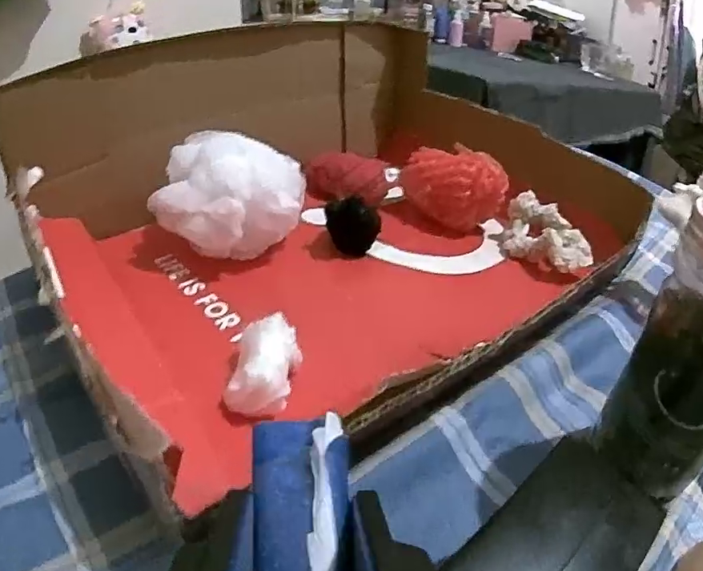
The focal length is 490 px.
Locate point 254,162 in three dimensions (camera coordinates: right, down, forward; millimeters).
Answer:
(-58, -78, 294)

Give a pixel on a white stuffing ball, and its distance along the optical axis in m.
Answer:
[232,195], 0.278 m

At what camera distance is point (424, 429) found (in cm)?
19.3

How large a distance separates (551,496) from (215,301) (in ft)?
0.696

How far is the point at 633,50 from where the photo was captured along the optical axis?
5.370 feet

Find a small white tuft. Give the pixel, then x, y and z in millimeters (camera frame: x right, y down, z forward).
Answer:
(264, 363), at (-36, 32, 198)

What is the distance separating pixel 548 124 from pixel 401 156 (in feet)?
2.330

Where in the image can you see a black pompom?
(352,223)

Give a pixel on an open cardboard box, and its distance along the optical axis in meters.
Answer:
(180, 90), 0.324 meters

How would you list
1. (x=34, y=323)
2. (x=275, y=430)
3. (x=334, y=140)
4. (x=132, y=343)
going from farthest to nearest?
(x=334, y=140), (x=34, y=323), (x=132, y=343), (x=275, y=430)

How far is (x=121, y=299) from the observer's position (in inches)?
9.51

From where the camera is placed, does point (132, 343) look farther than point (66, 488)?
Yes

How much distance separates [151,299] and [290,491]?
0.198 metres

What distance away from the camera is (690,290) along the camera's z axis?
0.460ft

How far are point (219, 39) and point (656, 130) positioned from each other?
1796mm

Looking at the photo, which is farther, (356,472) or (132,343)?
(132,343)

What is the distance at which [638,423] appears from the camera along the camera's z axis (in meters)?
0.166

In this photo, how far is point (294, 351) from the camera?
220 mm

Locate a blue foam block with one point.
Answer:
(288,547)

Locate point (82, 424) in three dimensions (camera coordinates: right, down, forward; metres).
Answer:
(-0.124, 0.060, 0.195)

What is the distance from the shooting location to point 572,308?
0.275 metres

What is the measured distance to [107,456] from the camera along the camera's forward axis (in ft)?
0.596

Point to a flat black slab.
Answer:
(564, 531)
